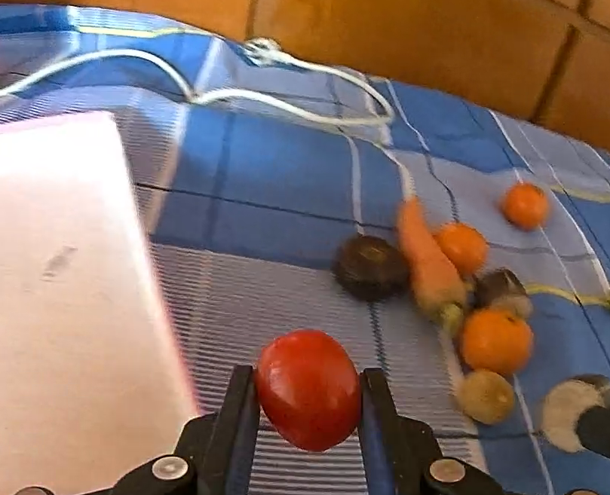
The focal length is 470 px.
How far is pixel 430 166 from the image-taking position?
1.258 ft

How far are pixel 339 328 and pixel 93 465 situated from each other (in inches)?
5.47

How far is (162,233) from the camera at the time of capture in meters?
0.261

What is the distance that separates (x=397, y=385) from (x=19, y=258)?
21.0 centimetres

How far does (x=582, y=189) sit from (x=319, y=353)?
454 millimetres

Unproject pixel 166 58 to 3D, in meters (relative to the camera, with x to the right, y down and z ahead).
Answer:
(-0.143, -0.197, 0.438)

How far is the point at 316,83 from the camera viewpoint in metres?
0.439

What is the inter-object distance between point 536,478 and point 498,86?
49.9 cm

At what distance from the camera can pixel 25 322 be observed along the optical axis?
190 millimetres

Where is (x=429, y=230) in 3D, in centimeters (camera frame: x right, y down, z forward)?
(8.0, -1.1, 29.2)

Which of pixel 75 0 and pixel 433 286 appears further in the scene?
pixel 75 0

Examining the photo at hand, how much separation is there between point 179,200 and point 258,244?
0.060m

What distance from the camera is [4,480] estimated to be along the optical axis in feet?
0.442

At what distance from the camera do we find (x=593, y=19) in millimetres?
467

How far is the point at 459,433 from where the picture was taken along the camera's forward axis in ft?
0.659

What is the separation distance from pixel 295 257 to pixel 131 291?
0.320 feet

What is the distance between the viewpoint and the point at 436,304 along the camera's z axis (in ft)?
0.796

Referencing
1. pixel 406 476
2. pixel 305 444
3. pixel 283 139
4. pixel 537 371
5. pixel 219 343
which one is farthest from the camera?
pixel 283 139

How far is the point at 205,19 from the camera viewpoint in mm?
466

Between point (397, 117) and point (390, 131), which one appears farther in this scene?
point (397, 117)

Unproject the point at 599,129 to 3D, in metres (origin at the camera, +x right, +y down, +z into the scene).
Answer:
(0.443, -0.180, 0.580)

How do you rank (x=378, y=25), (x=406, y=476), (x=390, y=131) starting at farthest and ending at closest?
(x=378, y=25) > (x=390, y=131) > (x=406, y=476)

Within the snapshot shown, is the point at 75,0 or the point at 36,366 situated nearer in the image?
the point at 36,366
